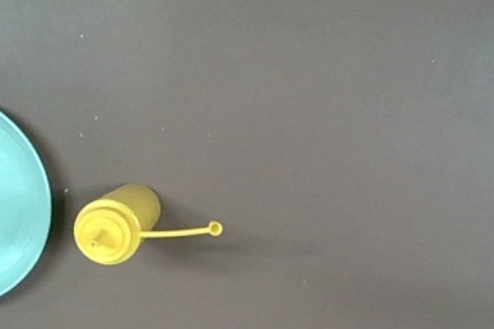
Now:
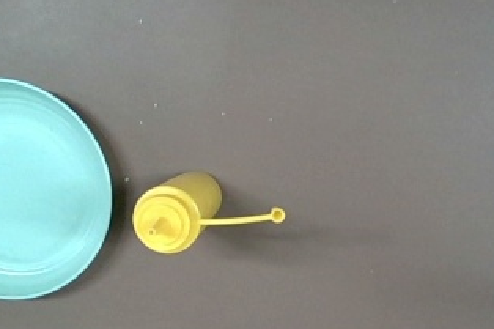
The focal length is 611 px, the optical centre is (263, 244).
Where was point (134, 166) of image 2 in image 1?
[74, 177]
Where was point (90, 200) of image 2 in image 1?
[28, 211]
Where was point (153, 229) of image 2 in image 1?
[94, 241]
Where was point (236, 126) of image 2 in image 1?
[175, 141]
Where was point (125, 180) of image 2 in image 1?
[64, 190]
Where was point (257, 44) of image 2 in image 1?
[196, 63]
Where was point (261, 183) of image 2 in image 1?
[199, 196]
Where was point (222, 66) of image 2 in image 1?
[162, 83]
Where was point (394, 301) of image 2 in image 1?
[325, 310]
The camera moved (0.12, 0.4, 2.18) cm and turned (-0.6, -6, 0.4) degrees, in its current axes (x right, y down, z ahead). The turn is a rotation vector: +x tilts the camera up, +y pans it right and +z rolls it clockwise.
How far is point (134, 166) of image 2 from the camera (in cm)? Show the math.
In image 1: (74, 177)
Lens distortion: small
With the camera's turn undone = (74, 177) rotated by (0.6, 6, -0.4) degrees = (142, 173)
Shift in x = 142 - 134 = 8 px, too small to triangulate
Depth ≈ 55.3 cm
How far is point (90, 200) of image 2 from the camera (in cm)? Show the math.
In image 1: (28, 211)
Lens distortion: small
With the camera's turn undone = (28, 211) rotated by (0.6, 6, -0.4) degrees = (99, 207)
Shift in x = 99 - 90 = 9 px, too small to triangulate
Depth ≈ 55.2 cm
